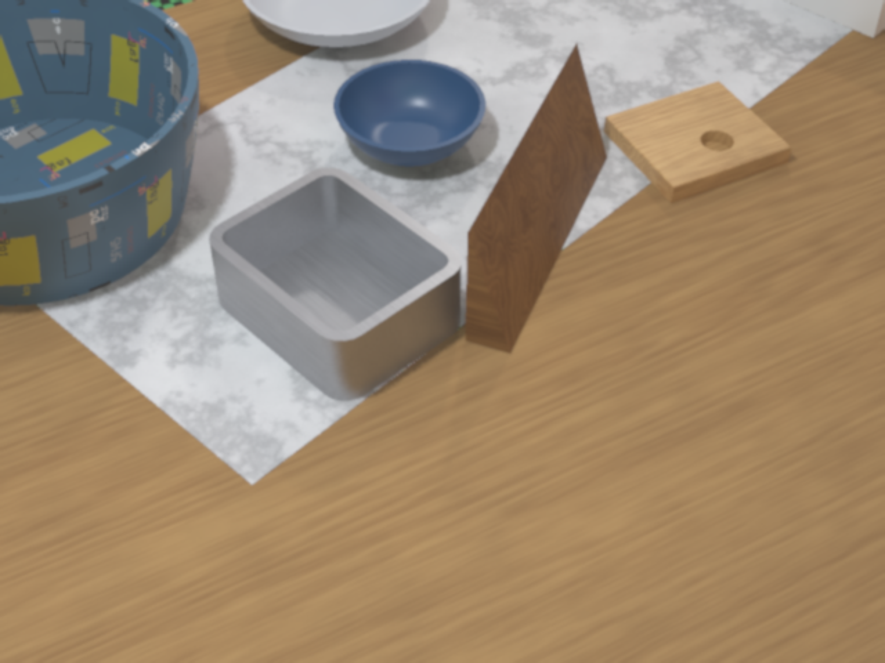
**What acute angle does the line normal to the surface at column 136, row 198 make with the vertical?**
approx. 80°

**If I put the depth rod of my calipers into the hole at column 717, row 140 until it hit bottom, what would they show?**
approx. 0.8 cm

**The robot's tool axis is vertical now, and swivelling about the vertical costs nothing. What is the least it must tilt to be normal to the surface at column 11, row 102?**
approx. 75°

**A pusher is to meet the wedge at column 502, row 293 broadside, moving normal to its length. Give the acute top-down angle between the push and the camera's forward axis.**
approx. 68°

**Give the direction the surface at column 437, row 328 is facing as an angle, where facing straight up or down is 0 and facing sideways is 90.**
approx. 90°

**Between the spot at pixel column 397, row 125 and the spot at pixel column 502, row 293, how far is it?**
approx. 16.4 cm

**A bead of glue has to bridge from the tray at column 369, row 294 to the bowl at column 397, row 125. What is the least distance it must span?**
approx. 3.8 cm

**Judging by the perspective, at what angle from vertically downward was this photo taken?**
approx. 44°

